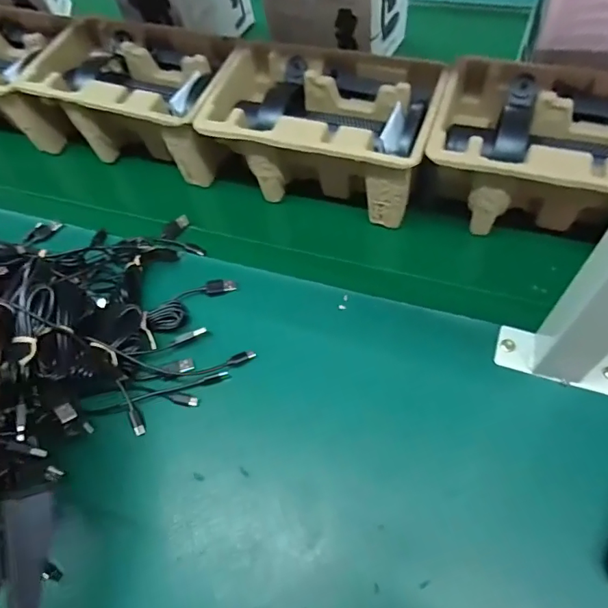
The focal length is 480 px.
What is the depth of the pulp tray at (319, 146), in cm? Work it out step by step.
Endpoints: (202, 107), (424, 154)
Physical size ≈ 24.4 cm
Apparent size = √((424 − 202)² + (154 − 107)²) = 227 px
Depth = focal length × physical size / apparent size = 480 × 24.4 / 227 = 51.6 cm
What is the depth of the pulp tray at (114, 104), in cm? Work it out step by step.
Endpoints: (19, 88), (214, 88)
Physical size ≈ 23.3 cm
Apparent size = 214 − 19 = 195 px
Depth = focal length × physical size / apparent size = 480 × 23.3 / 195 = 57.4 cm
